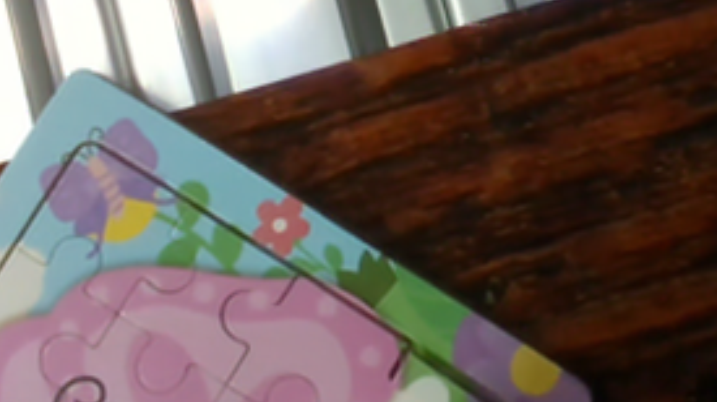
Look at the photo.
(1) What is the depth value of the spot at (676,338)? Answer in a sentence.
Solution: Measured from the camera, the spot at (676,338) is 27 centimeters away.
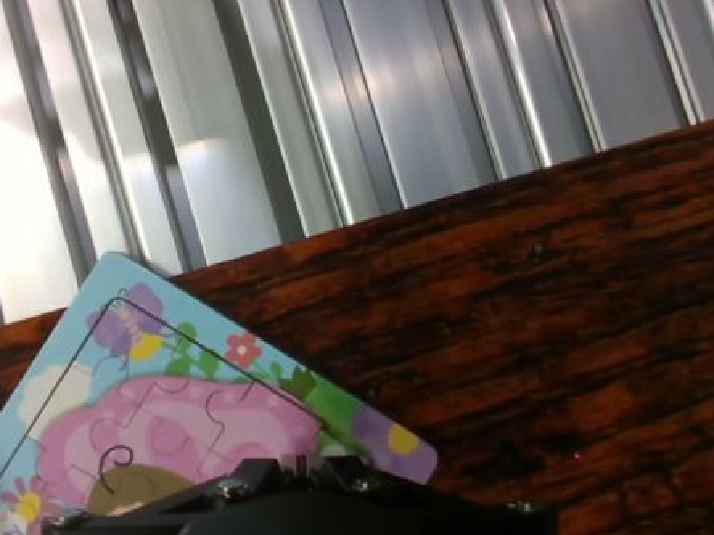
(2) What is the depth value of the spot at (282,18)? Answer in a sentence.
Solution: Measured from the camera, the spot at (282,18) is 29 centimeters away.
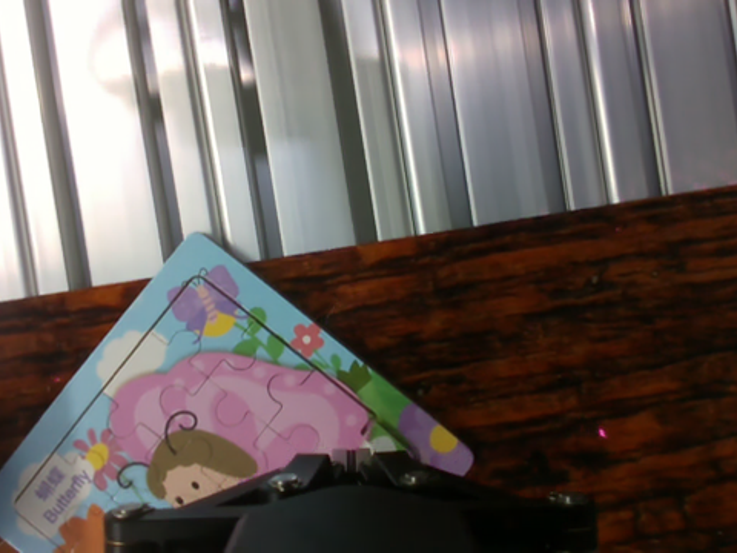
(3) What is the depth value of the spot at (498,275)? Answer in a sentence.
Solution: Measured from the camera, the spot at (498,275) is 28 centimeters away.
